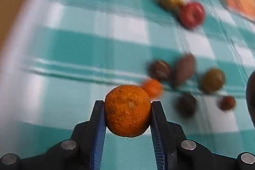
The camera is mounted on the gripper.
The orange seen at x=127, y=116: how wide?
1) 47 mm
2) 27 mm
2
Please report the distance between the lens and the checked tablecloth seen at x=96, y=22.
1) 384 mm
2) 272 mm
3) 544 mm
1
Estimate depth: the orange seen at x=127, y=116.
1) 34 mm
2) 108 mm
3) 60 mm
2
